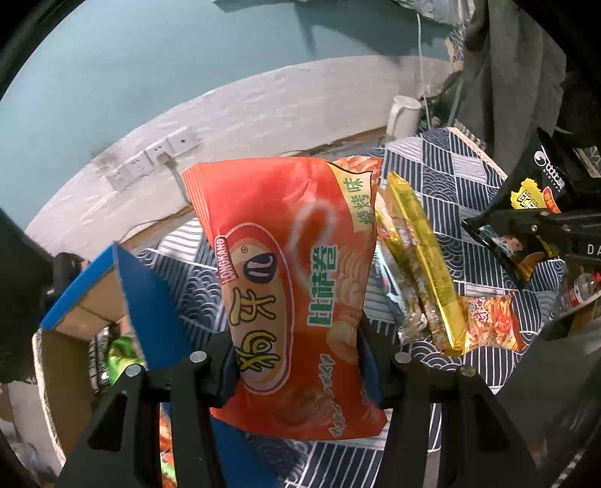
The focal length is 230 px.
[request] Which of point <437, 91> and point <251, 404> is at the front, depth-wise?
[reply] point <251, 404>
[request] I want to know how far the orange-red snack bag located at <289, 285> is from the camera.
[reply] ~0.089 m
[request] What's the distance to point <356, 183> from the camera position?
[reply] ~0.098 m
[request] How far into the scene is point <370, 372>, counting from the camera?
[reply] ~0.079 m
